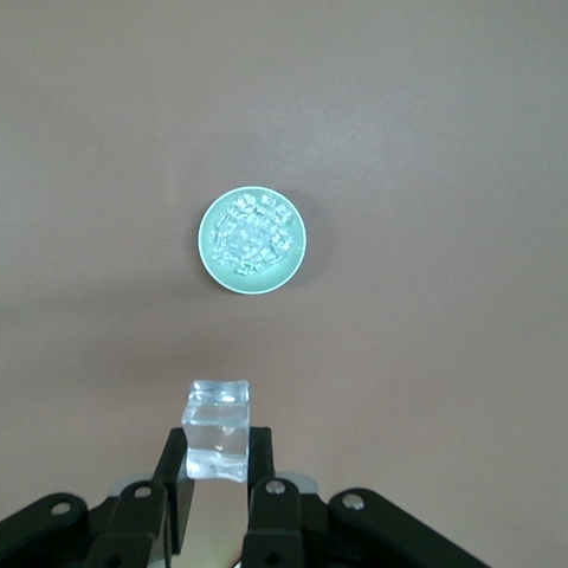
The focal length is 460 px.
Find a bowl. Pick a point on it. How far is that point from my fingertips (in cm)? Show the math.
Where the fingertips would meet: at (219, 452), depth ≈ 16.4 cm
Bowl: at (253, 240), depth ≈ 60.0 cm
Forward = object depth − fingertip depth = 60.0 − 16.4 = 43.6 cm
Right of the fingertips ≈ 1.6 cm
Down from the fingertips ≈ -11.9 cm
Straight-line distance = √(forward² + right² + down²) = √(43.6² + 1.6² + (-11.9)²) = 45.2 cm
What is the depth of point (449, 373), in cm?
65.6
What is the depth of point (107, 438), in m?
0.677
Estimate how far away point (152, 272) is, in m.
0.632
